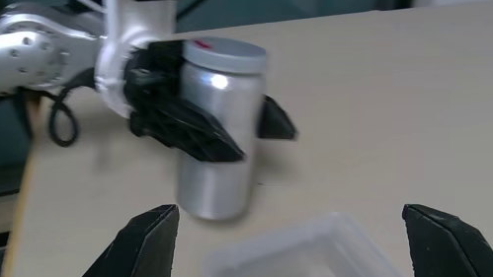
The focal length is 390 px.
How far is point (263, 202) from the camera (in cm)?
34.4
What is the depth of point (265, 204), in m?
0.342
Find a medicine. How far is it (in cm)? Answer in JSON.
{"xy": [222, 82], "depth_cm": 25.4}
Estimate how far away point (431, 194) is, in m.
0.342
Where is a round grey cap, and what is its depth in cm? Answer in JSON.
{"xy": [218, 53], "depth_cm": 24.7}
